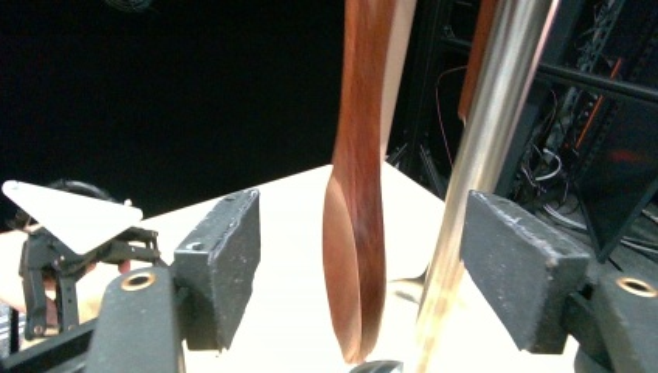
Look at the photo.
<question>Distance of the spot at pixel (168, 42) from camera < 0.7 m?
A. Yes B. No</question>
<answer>B</answer>
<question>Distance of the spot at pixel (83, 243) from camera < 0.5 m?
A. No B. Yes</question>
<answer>B</answer>
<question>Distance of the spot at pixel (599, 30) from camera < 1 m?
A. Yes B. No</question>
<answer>B</answer>
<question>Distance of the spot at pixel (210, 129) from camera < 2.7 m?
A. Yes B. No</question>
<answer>A</answer>
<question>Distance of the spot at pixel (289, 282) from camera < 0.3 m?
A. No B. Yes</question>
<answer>A</answer>
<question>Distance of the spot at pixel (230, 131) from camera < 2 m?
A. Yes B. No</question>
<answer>A</answer>
